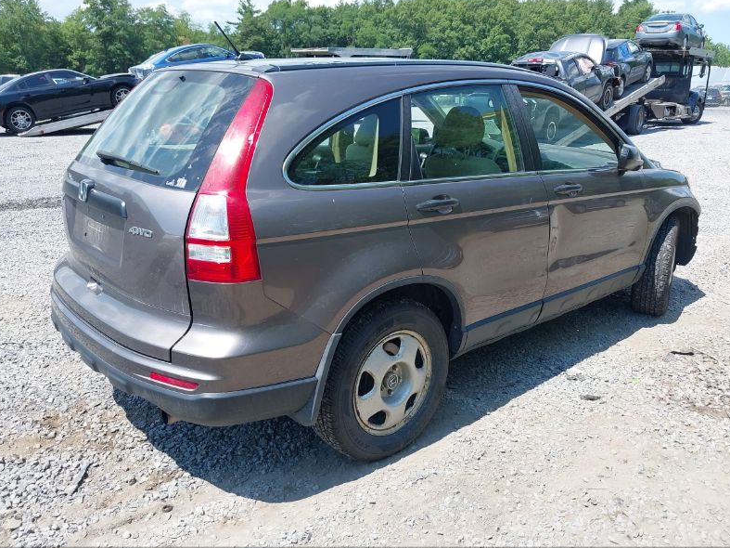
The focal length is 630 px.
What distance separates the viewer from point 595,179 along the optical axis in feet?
13.3

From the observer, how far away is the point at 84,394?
3679mm

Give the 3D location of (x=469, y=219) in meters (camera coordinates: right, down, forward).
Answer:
(0.54, -0.28, 3.25)

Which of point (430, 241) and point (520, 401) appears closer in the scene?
point (430, 241)

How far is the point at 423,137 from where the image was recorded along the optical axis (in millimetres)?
3236

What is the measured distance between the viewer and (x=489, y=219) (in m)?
3.35

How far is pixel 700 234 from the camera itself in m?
7.52

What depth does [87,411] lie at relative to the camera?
3.51 metres

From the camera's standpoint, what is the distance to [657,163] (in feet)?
15.7

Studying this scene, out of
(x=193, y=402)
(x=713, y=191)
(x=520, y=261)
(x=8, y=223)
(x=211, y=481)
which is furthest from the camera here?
(x=713, y=191)

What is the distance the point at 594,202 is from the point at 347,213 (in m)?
2.02

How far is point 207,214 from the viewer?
246 cm

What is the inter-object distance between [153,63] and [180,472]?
1752 centimetres

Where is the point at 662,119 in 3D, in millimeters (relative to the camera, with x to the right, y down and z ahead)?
(9381, -4866, 19864)

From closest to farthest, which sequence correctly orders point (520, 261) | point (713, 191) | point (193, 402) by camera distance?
point (193, 402) < point (520, 261) < point (713, 191)

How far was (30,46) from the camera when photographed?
63.8 meters

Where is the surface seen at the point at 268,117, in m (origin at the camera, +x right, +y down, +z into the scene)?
(-0.40, -0.65, 2.62)

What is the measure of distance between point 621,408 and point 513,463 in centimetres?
94

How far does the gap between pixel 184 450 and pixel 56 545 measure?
77cm

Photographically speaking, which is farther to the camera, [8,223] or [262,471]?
[8,223]

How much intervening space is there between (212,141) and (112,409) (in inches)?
70.5

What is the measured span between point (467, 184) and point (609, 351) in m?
1.94
